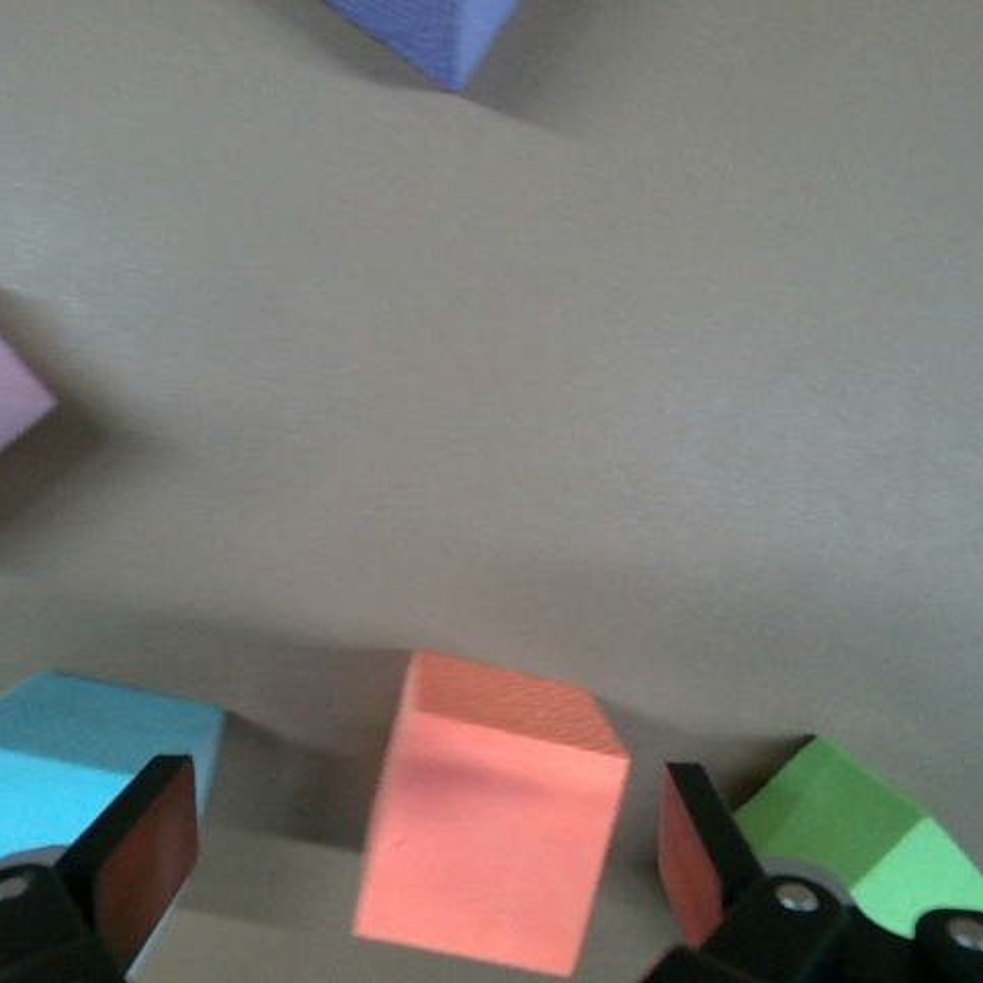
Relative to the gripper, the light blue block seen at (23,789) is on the left.
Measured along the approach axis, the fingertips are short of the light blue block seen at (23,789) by 3.3 cm.
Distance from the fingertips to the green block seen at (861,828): 14.3 cm.
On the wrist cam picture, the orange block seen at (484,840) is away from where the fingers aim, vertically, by 3.0 cm down.
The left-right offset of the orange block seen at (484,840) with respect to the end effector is 1.2 cm right.
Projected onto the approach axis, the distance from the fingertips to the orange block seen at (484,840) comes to 4.0 cm.
